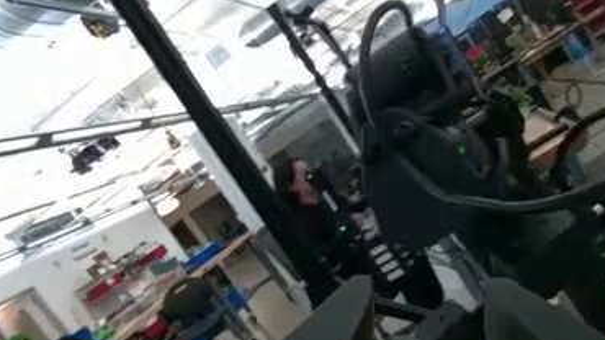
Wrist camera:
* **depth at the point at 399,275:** 2218 millimeters
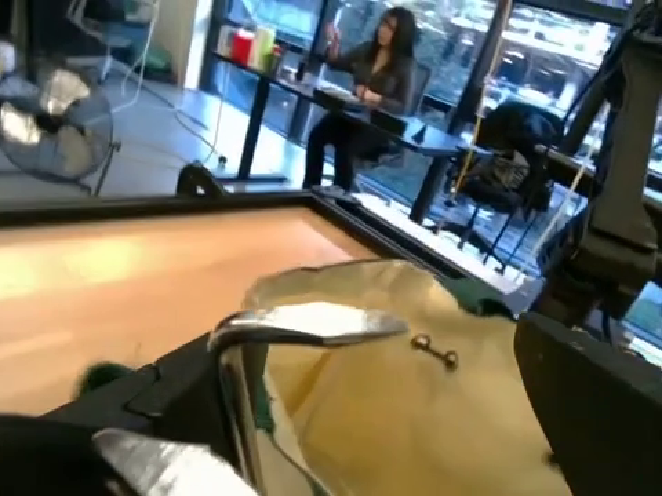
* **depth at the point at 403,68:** 2749 millimeters
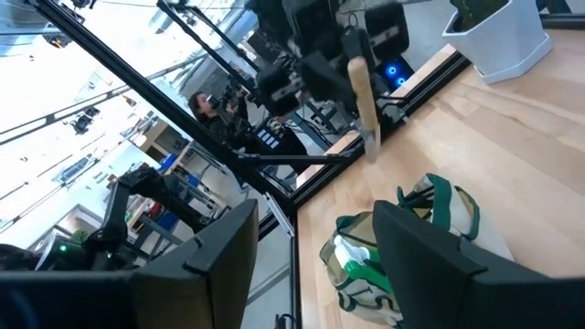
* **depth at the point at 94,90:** 4309 millimeters
